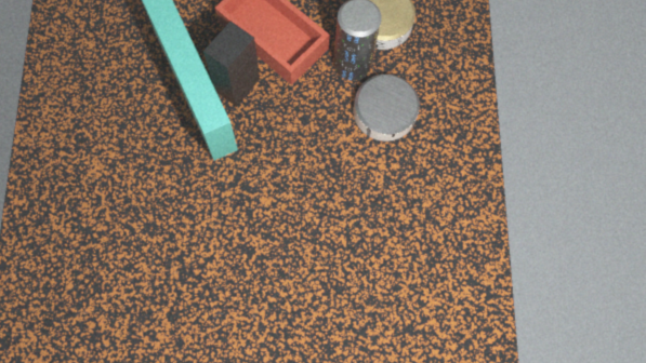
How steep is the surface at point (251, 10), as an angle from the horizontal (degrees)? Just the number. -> 0
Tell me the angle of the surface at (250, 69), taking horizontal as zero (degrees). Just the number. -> 90
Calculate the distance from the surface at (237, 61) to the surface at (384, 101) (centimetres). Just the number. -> 20.3
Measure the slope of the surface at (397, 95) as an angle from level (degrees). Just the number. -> 0
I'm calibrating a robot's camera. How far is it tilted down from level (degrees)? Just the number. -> 74
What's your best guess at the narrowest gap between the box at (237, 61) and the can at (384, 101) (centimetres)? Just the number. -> 13.4
